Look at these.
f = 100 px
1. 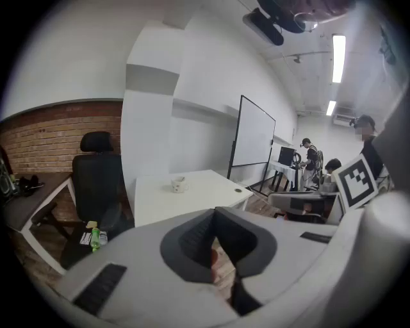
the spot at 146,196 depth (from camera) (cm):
50.0
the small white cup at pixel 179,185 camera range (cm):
58.0
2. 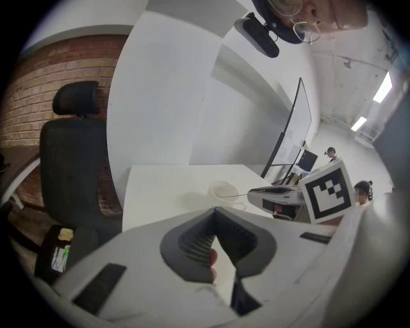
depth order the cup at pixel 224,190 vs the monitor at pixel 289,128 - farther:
monitor
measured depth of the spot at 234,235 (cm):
7.1
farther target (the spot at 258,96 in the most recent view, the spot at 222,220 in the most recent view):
spot at 258,96 in the most recent view
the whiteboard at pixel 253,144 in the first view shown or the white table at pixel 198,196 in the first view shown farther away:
whiteboard
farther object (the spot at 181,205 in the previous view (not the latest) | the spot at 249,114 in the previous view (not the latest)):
spot at 249,114 in the previous view (not the latest)
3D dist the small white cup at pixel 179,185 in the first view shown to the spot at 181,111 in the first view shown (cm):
78.8
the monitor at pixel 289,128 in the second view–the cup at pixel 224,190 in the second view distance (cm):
85.3
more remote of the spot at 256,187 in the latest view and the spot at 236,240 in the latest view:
spot at 256,187 in the latest view
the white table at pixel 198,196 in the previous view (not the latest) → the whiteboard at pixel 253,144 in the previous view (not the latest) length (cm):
111.9
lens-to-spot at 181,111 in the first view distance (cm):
94.0
